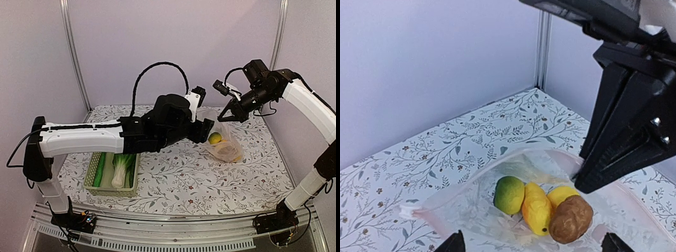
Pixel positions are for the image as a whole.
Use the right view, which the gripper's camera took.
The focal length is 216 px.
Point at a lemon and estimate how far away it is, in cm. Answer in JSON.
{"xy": [560, 193], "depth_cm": 40.6}
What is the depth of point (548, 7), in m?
0.077
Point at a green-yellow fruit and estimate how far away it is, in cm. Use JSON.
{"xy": [509, 194], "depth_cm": 38.8}
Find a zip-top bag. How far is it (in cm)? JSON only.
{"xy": [453, 208], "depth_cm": 40.7}
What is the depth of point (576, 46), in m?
0.635
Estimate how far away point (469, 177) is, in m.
0.470
